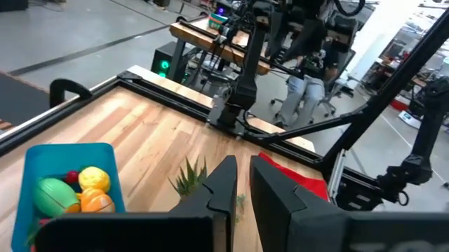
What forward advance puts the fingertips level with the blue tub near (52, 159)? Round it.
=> Looks like 25 cm.
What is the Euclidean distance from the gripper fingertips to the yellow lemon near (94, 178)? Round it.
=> 37 cm away.
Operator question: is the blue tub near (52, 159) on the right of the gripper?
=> No.
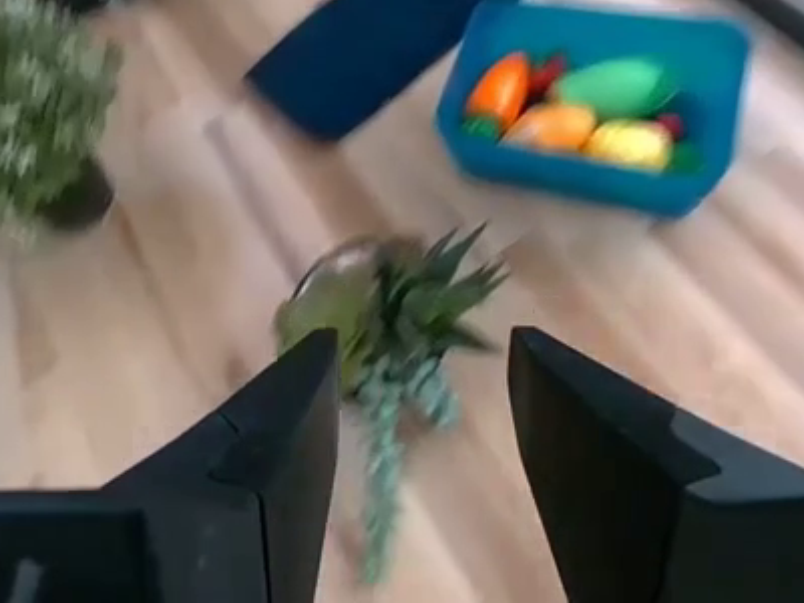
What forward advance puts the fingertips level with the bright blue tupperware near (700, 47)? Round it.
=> Looks like 37 cm.
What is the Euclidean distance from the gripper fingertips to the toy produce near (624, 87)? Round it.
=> 40 cm away.
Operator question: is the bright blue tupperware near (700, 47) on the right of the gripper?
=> Yes.
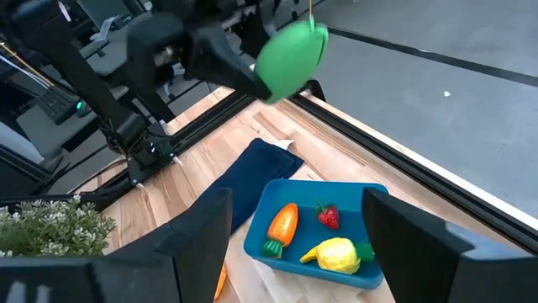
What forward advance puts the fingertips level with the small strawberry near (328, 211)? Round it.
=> Looks like 25 cm.
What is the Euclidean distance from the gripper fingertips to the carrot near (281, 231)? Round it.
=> 32 cm away.
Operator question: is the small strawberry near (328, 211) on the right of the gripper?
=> Yes.
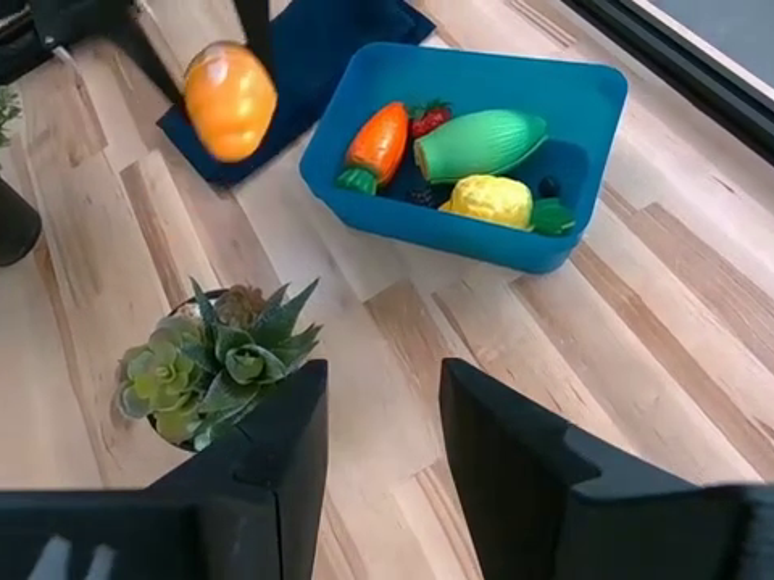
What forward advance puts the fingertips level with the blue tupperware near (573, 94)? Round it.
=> Looks like 27 cm.
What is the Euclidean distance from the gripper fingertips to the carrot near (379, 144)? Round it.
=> 30 cm away.
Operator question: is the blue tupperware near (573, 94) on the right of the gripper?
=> Yes.
